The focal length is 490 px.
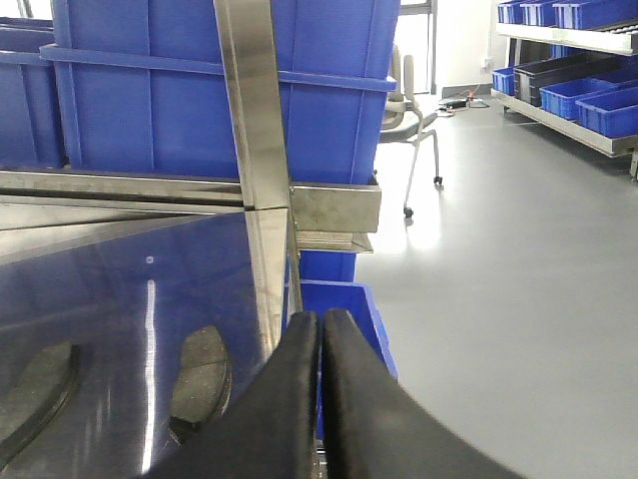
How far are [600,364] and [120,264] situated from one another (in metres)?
2.064

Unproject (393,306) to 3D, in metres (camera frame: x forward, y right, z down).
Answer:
(2.326, 0.347, 0.312)

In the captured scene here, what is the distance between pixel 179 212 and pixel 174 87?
0.579 feet

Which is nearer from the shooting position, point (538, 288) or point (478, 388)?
point (478, 388)

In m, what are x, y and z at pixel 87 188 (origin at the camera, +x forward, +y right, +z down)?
(0.700, -0.325, -0.071)

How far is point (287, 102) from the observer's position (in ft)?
2.422

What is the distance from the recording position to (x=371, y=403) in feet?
0.257

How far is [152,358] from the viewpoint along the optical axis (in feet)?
1.301

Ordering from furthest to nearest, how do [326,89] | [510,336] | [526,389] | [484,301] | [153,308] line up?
[484,301] → [510,336] → [526,389] → [326,89] → [153,308]

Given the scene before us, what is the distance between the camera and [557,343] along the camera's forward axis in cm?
216.3

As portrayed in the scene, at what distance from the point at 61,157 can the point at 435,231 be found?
8.428 feet

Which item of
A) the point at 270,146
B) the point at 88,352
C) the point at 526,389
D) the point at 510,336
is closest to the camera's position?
the point at 88,352

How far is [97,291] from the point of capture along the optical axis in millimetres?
492

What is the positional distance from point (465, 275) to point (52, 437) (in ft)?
8.368

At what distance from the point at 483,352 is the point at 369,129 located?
160.0cm

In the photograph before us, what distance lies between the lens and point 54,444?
323 mm

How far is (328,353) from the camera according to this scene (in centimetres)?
10.1

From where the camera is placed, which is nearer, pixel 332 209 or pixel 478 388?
pixel 332 209

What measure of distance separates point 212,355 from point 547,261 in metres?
2.743

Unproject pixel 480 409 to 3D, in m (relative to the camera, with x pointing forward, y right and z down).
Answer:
(1.779, 0.569, 0.599)

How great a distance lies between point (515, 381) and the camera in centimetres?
194.9

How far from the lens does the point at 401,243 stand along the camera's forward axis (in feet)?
9.595

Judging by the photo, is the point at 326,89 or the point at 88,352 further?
the point at 326,89
